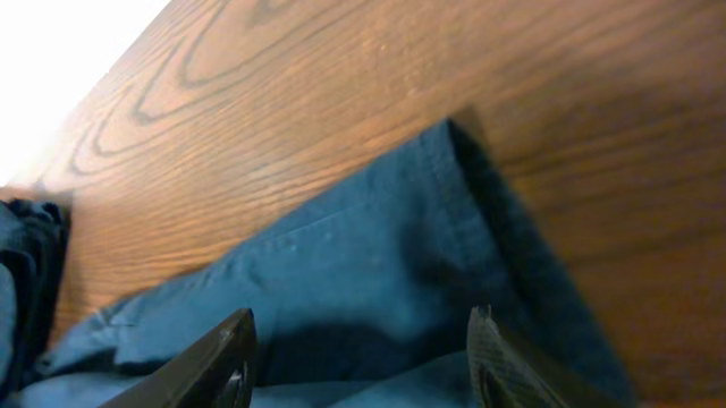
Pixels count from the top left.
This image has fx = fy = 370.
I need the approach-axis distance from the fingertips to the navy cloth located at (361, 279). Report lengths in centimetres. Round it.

The navy cloth located at (361, 279): 6 cm.

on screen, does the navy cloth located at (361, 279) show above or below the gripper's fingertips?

In the frame, the navy cloth located at (361, 279) is above the gripper's fingertips.

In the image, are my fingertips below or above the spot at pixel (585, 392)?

The fingertips appear above the spot at pixel (585, 392) in the image.

